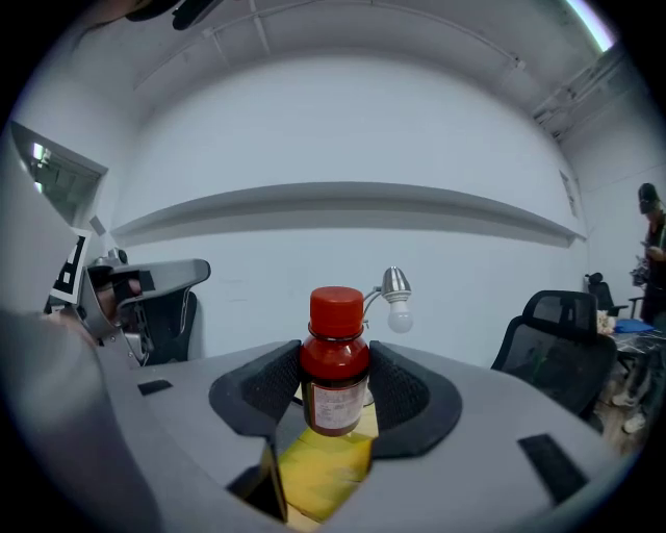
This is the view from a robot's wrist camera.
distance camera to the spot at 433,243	751 millimetres
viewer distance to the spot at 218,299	757 millimetres
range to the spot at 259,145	636 millimetres
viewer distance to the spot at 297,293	749 millimetres
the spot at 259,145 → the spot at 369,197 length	624 millimetres
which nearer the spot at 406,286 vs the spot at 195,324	The spot at 406,286
